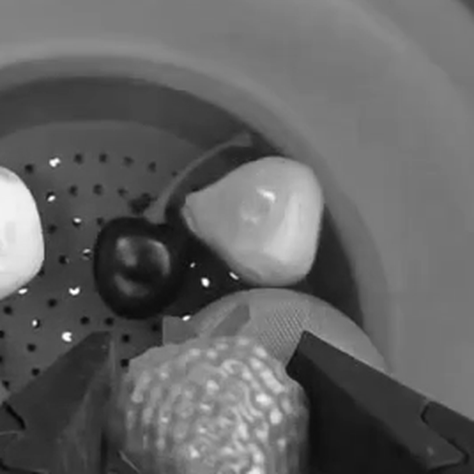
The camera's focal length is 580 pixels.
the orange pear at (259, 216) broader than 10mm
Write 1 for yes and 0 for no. 1
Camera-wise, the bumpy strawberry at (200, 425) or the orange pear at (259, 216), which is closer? bumpy strawberry
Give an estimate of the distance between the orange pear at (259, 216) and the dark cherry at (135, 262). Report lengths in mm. 30
